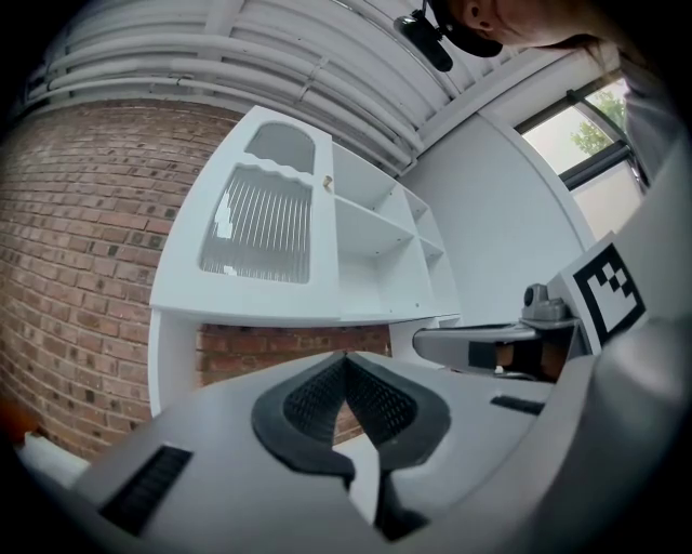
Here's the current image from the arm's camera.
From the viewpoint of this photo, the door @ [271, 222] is 0.296 m away.
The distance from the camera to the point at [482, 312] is 0.854 m.
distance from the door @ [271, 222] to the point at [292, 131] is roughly 0.397 m
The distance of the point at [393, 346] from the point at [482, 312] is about 0.693 m.
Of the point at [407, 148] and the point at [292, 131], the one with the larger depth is the point at [407, 148].
